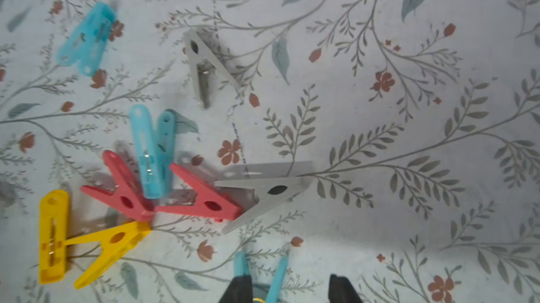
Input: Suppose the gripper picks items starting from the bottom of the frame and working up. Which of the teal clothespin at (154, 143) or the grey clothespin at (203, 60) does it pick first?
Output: the teal clothespin
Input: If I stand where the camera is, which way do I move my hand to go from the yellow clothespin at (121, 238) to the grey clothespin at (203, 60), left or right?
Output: right
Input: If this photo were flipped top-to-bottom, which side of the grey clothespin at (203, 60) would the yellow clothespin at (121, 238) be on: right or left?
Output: left
